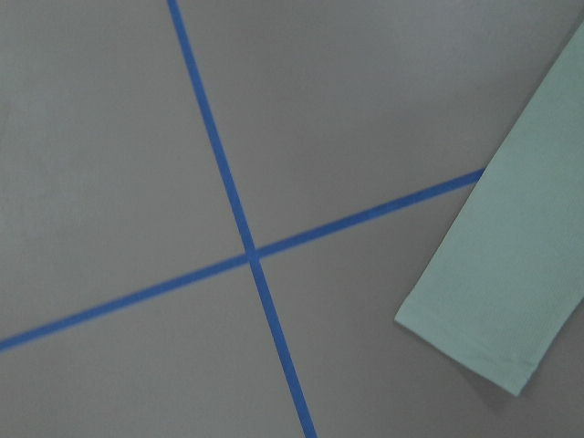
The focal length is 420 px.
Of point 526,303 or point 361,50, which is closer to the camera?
point 526,303

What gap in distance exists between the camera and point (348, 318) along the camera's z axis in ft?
1.259

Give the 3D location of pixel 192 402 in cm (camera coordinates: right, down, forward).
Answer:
(-8.9, 16.2, 38.0)

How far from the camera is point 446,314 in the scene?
14.89 inches

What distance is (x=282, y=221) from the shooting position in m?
0.401

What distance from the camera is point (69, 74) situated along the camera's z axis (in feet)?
1.432

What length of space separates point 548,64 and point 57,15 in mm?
504

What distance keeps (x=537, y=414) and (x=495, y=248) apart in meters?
0.146

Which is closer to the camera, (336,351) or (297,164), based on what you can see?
(336,351)

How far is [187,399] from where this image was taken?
0.381m

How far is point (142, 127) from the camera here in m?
0.423

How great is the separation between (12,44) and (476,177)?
49.3 centimetres

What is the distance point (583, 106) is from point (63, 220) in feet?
1.679

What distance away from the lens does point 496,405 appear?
14.41 inches

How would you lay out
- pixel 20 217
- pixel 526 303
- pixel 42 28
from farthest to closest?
pixel 42 28 > pixel 20 217 > pixel 526 303

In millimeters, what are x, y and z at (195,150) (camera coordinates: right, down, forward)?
(-95, -70, 416)

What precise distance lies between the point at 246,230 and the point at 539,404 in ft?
0.981

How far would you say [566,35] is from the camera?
415 millimetres

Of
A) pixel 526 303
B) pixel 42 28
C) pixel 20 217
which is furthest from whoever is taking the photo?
pixel 42 28

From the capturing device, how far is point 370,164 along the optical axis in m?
0.405

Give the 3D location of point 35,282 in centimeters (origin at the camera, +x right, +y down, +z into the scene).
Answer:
(-24.6, 5.8, 40.4)

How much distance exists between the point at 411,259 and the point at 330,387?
135mm

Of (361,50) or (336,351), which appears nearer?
(336,351)
